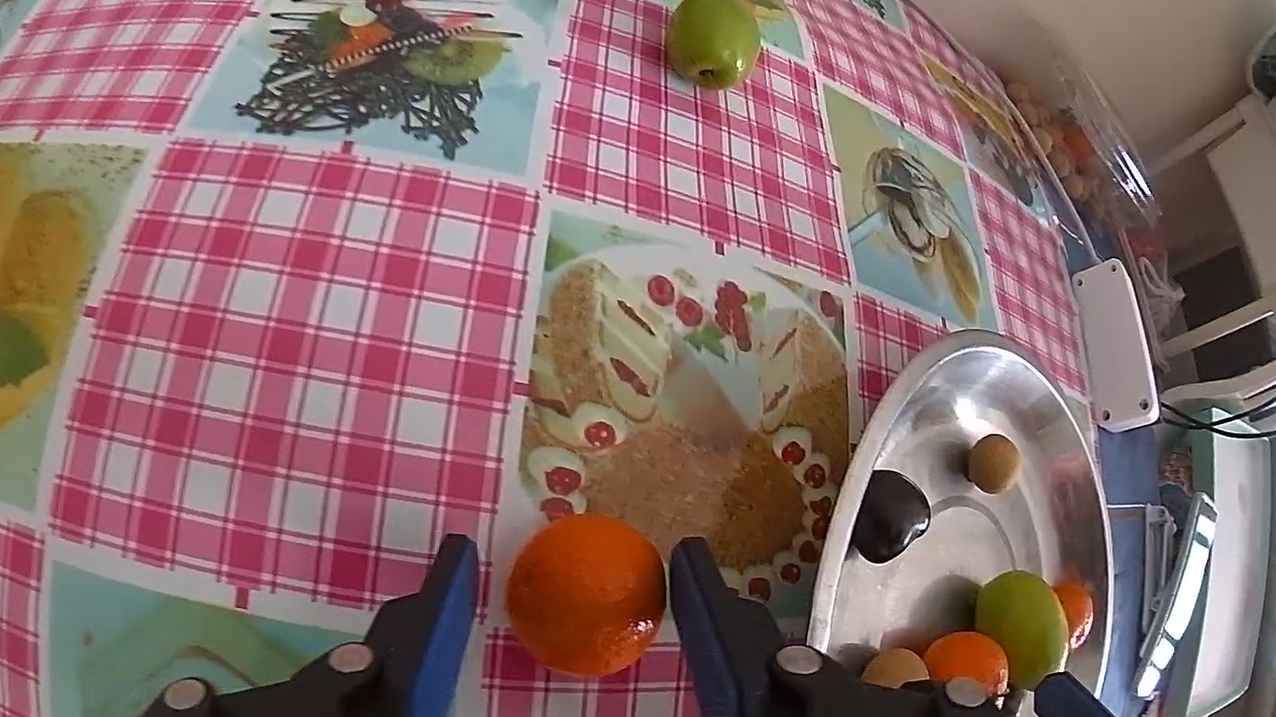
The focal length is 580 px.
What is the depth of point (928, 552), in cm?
18.3
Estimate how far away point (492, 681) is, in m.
0.13
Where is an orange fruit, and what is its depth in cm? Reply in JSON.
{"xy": [587, 590], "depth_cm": 11.3}
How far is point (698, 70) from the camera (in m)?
0.19
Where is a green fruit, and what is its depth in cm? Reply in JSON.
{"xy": [711, 30], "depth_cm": 17.6}
